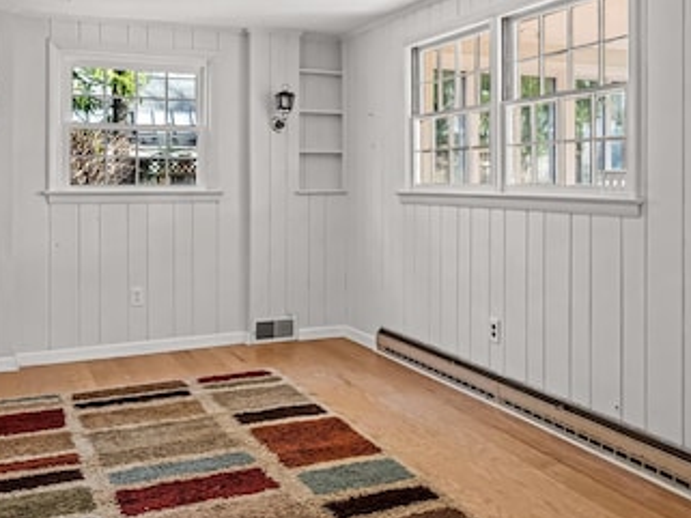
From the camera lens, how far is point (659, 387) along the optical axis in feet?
10.8

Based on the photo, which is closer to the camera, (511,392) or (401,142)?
(511,392)

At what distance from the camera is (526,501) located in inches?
122

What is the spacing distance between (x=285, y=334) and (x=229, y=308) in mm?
477

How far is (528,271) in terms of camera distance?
159 inches

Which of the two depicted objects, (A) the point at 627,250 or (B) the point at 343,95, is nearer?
(A) the point at 627,250

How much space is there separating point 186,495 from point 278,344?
2.72m

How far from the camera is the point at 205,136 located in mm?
5771

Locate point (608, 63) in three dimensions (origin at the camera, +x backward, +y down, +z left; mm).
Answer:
(-3508, -913, -1225)

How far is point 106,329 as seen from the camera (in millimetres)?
5560

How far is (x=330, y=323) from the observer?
620cm

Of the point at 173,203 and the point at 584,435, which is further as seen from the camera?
the point at 173,203

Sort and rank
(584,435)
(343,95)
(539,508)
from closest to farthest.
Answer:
(539,508) → (584,435) → (343,95)

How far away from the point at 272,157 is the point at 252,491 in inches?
124

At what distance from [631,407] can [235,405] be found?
6.83ft

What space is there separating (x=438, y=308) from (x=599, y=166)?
1.64 m

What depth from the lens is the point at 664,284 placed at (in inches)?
127

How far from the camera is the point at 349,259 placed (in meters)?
6.13

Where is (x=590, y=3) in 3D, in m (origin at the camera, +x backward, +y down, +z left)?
(-3.60, -1.23, -1.18)

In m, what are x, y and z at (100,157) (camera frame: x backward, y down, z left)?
(-5.51, -0.73, 1.76)

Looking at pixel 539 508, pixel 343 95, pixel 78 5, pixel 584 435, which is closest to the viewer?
pixel 539 508

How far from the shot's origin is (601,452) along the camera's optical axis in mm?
3567

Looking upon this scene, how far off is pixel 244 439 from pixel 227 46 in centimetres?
314
